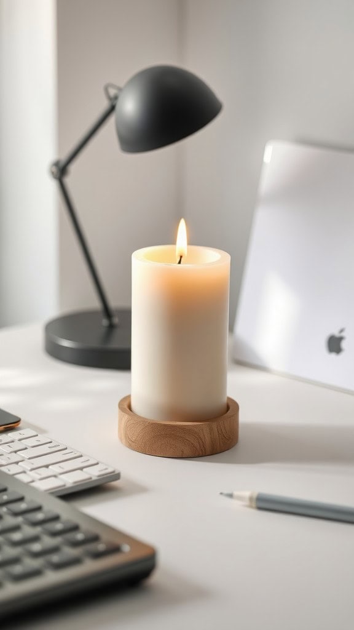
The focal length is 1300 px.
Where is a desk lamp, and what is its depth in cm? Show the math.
Position in the image: (137, 131)
Edges: (75, 363), (166, 66)
Apparent size = √((166 - 75)² + (363 - 66)²) = 311 px
True size ≈ 27.8 cm
Distance = focal length · true size / apparent size = 1300 · 27.8 / 311 = 116.2 cm
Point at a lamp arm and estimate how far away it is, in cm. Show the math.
Position in the image: (59, 177)
Edges: (105, 86), (105, 324)
Apparent size = 324 - 86 = 238 px
True size ≈ 23.8 cm
Distance = focal length · true size / apparent size = 1300 · 23.8 / 238 = 130.0 cm
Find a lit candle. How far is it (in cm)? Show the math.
Position in the image: (180, 331)
Edges: (178, 419), (182, 219)
Apparent size = √((182 - 178)² + (419 - 219)²) = 200 px
True size ≈ 15.7 cm
Distance = focal length · true size / apparent size = 1300 · 15.7 / 200 = 102.0 cm
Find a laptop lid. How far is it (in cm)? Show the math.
Position in the image: (302, 267)
Edges: (296, 375), (305, 147)
Apparent size = √((305 - 296)² + (375 - 147)²) = 228 px
True size ≈ 21.9 cm
Distance = focal length · true size / apparent size = 1300 · 21.9 / 228 = 124.9 cm
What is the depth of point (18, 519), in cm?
86.5
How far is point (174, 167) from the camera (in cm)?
149.7
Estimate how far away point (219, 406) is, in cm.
104.2
